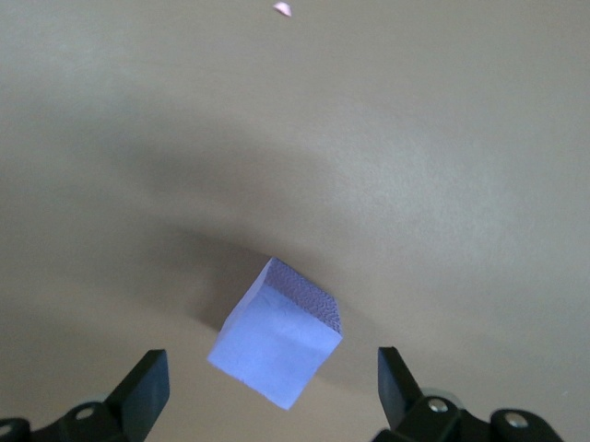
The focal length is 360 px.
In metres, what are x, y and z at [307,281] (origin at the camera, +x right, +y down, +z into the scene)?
(0.007, 0.043, 0.262)

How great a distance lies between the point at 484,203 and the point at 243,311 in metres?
0.184

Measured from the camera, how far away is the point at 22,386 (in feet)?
0.921

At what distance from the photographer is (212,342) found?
27.4 cm

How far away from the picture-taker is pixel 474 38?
0.237 meters

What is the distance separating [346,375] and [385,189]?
0.147 metres

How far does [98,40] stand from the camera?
0.241m

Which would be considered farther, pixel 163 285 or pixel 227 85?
pixel 163 285

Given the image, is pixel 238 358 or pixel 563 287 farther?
pixel 563 287

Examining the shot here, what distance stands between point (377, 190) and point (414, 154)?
36mm

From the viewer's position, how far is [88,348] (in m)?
0.276

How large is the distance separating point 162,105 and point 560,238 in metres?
0.300

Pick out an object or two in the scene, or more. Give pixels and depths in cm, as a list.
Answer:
- purple block [276,344]: 21.4 cm

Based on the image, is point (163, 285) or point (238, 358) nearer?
point (238, 358)

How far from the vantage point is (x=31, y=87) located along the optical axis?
0.807 feet

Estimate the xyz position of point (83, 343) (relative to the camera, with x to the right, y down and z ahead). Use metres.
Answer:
(-0.166, 0.095, 0.275)

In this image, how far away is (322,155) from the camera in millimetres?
251

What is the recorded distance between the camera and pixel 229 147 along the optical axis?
251 millimetres
